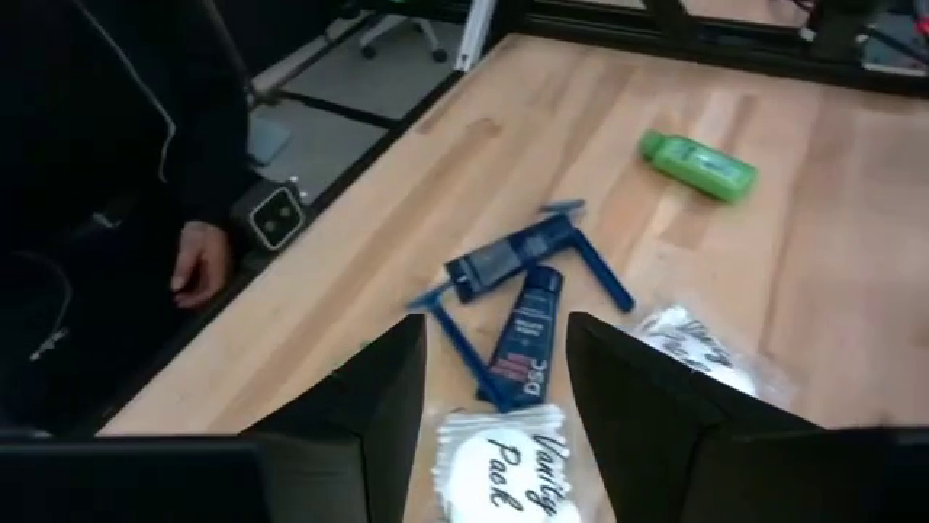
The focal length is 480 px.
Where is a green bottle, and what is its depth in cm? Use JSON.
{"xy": [704, 167], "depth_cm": 39.6}
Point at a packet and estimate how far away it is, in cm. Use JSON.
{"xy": [501, 484], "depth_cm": 25.7}
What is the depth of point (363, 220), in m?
0.44
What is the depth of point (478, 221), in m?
0.42
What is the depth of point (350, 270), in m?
0.40
